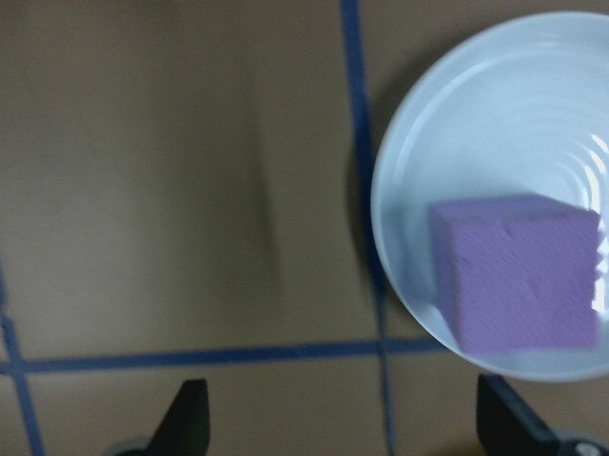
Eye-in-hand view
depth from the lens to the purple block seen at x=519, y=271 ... 22 cm
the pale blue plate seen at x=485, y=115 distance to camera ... 25 cm
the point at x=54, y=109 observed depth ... 26 cm
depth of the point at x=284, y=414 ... 30 cm
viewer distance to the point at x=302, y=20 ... 25 cm
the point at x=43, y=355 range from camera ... 30 cm
